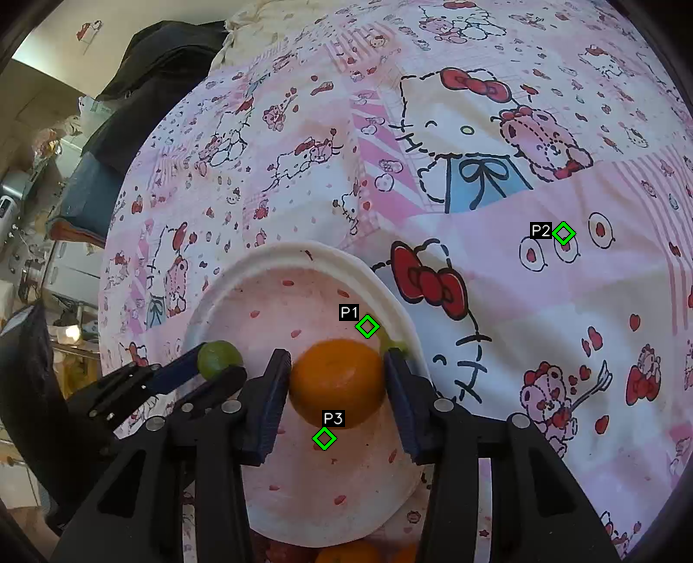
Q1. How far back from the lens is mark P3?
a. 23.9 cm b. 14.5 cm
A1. b

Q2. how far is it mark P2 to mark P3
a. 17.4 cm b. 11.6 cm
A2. a

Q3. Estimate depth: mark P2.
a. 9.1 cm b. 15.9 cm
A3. a

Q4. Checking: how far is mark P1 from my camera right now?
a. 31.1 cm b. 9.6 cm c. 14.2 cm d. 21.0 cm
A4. c

